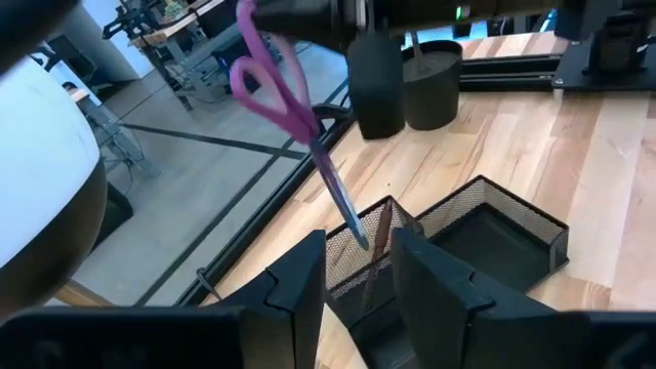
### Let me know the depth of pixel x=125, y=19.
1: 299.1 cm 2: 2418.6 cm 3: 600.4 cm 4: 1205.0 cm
1

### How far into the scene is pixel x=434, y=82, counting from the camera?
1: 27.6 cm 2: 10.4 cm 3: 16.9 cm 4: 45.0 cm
4

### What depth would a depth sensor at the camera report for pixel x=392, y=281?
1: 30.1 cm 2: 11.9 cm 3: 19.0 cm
1

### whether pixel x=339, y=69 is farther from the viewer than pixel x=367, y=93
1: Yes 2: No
1

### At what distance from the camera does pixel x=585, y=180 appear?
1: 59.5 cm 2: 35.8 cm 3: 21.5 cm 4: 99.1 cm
2

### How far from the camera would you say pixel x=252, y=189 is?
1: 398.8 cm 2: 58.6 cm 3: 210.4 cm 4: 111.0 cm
3

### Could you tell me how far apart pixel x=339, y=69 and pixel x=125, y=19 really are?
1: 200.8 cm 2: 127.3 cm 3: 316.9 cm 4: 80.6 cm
1

